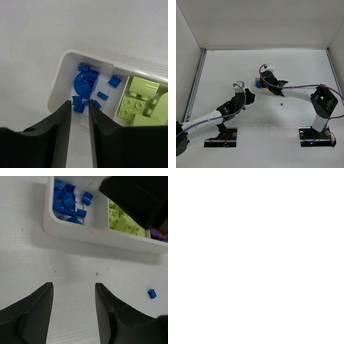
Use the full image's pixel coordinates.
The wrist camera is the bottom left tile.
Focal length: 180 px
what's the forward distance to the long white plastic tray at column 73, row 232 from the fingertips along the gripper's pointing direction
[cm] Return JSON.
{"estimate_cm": 9.9}
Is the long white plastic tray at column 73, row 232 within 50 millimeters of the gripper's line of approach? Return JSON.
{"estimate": true}
